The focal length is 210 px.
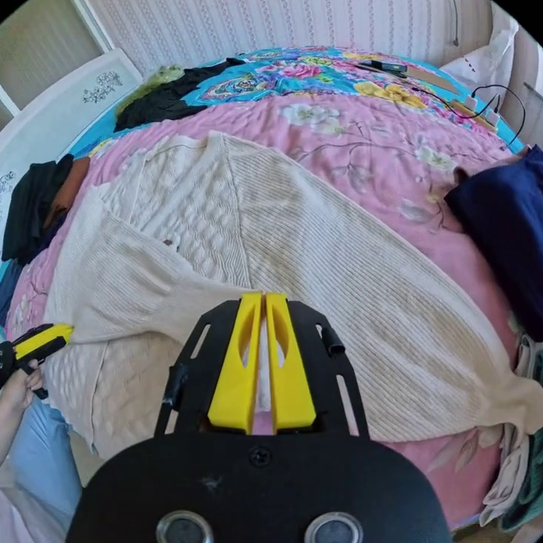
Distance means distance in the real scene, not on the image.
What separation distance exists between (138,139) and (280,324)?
0.73 meters

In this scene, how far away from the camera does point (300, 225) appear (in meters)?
0.26

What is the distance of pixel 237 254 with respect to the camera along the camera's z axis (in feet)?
0.84

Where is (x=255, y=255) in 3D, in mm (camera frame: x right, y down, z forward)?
(-19, -19, 249)

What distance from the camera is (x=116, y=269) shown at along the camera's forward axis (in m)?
0.29

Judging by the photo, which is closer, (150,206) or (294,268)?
(294,268)

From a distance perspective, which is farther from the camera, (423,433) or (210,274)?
(210,274)

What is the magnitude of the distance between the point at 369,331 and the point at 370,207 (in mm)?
168

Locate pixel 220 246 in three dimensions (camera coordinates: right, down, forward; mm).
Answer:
(-67, -33, 269)

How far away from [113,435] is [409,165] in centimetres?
61.2

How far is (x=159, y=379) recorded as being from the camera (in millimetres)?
204

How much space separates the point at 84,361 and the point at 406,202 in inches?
21.52

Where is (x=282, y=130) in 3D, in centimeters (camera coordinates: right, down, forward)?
(2.5, -27.7, 36.0)

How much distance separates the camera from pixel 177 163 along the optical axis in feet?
1.25

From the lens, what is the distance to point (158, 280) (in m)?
0.27

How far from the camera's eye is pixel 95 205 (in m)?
0.39

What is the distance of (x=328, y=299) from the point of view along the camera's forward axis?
8.32 inches

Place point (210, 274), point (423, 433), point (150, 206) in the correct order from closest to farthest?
point (423, 433), point (210, 274), point (150, 206)

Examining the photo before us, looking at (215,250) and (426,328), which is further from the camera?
(215,250)

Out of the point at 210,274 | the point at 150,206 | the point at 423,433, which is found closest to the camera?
the point at 423,433

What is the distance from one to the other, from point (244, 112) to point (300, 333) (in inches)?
21.68

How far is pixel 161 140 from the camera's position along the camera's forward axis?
443 millimetres

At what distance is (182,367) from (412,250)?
265 mm
